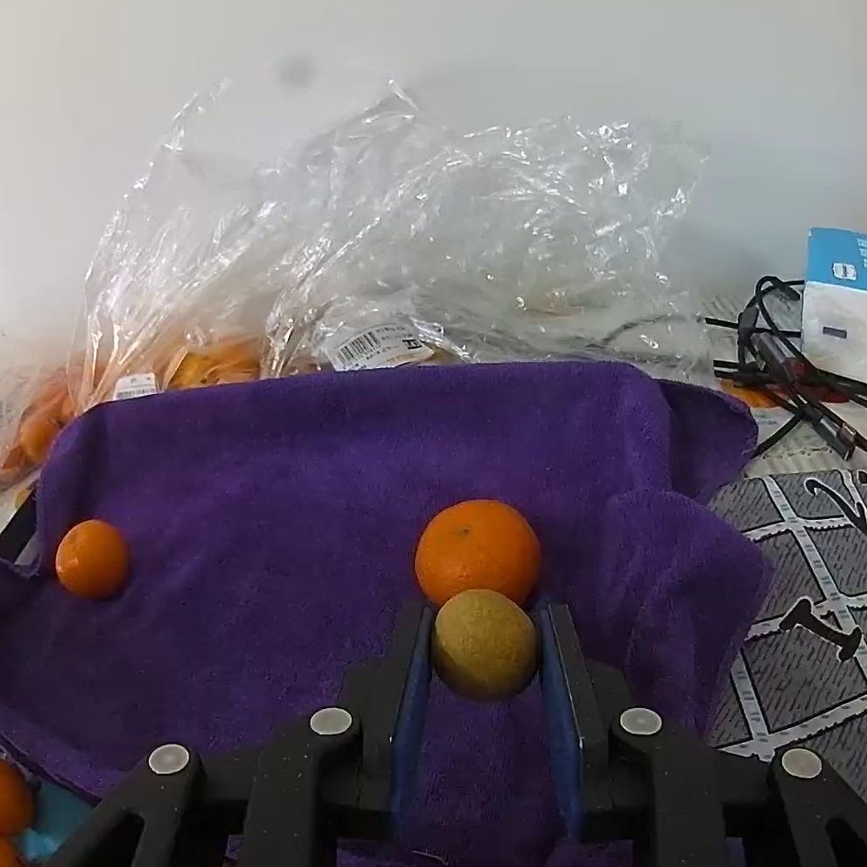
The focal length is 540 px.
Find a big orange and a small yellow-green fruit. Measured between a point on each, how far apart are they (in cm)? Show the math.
Big orange: at (472, 545), depth ≈ 16.6 cm
Small yellow-green fruit: at (482, 635), depth ≈ 10.9 cm
Gap across the image ≈ 1.3 cm
Depth gap = 16.6 − 10.9 = 5.7 cm
Distance = √(gap across the image² + depth gap²) = √(1.3² + 5.7²) = 5.8 cm
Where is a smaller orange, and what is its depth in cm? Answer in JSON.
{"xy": [91, 557], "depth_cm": 19.4}
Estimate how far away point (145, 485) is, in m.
0.263
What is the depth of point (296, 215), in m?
0.301
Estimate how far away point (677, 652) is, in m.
0.126
